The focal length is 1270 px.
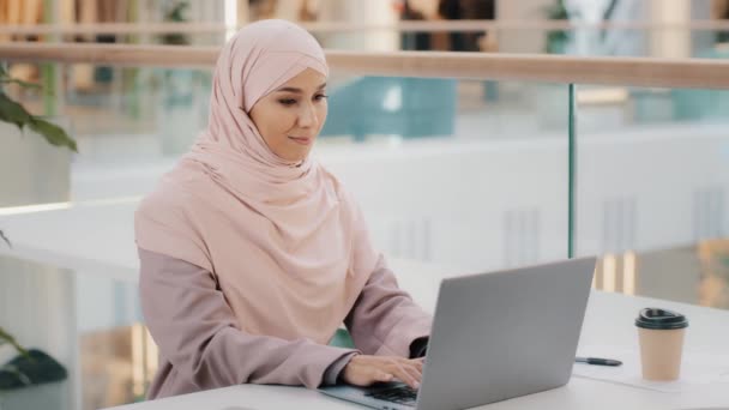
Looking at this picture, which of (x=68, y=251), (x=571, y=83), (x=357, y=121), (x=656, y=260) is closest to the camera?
(x=571, y=83)

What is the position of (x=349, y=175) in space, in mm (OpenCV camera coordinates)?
(-65, -128, 5551)

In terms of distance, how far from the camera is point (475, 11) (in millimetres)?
12359

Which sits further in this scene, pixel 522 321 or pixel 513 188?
pixel 513 188

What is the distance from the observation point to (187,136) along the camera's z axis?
5.31 meters

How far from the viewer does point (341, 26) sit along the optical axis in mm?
9469

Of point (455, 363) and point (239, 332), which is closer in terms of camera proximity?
point (455, 363)

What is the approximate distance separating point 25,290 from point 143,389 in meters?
1.23

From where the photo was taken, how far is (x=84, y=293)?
3.97 meters

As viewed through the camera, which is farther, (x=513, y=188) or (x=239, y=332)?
(x=513, y=188)

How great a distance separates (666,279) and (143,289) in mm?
4198

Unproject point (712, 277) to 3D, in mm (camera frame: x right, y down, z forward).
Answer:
(1325, 276, 4832)

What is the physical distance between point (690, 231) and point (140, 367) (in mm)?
3673

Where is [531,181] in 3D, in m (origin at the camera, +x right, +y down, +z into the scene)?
(0.86, -0.12, 6.52)

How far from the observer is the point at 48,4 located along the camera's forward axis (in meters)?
8.74

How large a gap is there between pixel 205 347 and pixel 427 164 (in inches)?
149

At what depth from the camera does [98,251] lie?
387 cm

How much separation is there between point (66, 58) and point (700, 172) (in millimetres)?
3832

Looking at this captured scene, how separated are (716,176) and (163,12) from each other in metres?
4.58

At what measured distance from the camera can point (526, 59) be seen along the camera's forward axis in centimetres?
278

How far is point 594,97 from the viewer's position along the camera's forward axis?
4.00 m

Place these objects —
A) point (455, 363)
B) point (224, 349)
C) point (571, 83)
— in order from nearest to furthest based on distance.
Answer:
point (455, 363), point (224, 349), point (571, 83)

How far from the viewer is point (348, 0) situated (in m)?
11.5
